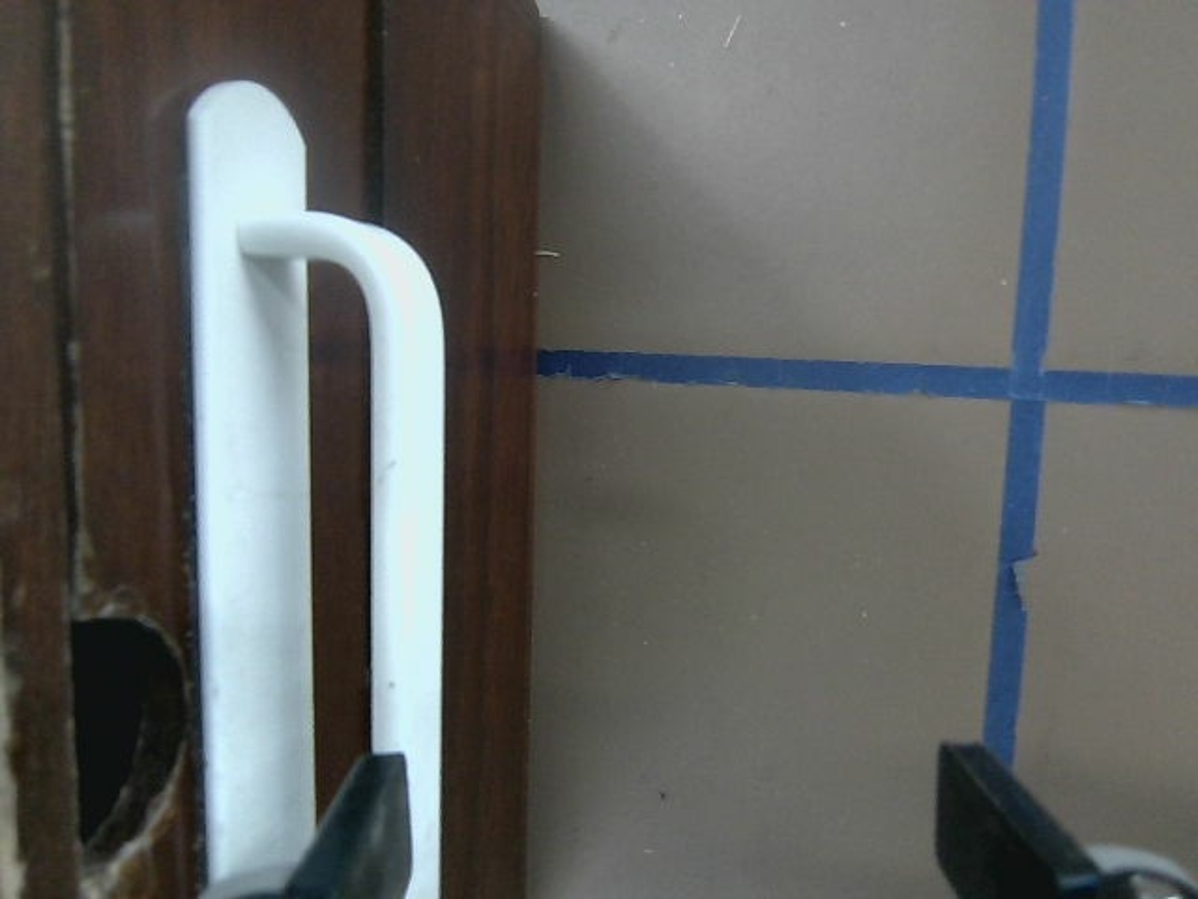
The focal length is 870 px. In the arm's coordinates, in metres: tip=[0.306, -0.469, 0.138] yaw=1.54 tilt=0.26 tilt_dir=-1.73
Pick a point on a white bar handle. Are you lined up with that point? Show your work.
White bar handle: at (251, 225)
Where the gripper would land: (745, 597)
Offset right in the image ≈ -0.065 m
Offset up in the image ≈ 0.098 m
Image right, in the arm's axes = (cos(yaw), sin(yaw)) = (cos(1.54), sin(1.54)) = (0.031, 1.000)
Image up, in the arm's axes = (-sin(yaw), cos(yaw)) = (-1.000, 0.031)
Move = offset right × image right + offset up × image up = -0.065 × (0.031, 1.000) + 0.098 × (-1.000, 0.031) = (-0.100, -0.062) m
Goal = tip + move = (0.306, -0.469) + (-0.100, -0.062) = (0.206, -0.531) m
Length of the move = √((-0.100)² + (-0.062)²) = 0.118 m
Lined up (within 0.02 m)? 0.118 ≥ 0.02, so no
